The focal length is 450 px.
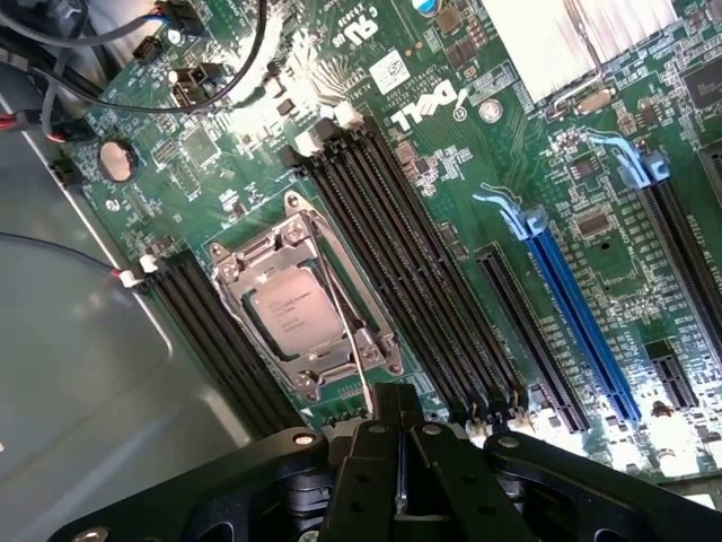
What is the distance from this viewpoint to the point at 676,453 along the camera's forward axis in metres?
0.189

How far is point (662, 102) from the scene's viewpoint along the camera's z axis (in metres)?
0.146

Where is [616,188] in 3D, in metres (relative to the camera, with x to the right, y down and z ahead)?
(0.093, -0.032, 0.160)

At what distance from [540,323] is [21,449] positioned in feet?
0.748

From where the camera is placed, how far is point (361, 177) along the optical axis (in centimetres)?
18.6

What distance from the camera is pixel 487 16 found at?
15.4cm

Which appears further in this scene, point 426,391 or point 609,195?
point 426,391

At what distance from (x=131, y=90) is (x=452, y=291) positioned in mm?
184

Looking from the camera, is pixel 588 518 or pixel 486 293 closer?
pixel 588 518

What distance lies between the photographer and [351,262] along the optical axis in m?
0.208

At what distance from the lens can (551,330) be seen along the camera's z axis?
0.617ft

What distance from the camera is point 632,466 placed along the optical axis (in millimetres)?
198

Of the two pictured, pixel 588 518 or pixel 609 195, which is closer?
pixel 588 518

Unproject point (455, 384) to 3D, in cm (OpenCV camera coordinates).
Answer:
(4.5, 5.2, 21.1)

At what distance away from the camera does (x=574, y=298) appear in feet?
0.555

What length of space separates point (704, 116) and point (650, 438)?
0.132 m

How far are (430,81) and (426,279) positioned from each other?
0.263 feet

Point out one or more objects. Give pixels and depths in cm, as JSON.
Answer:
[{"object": "motherboard", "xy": [452, 227], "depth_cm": 18.6}, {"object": "cpu", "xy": [300, 309], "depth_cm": 21.9}]
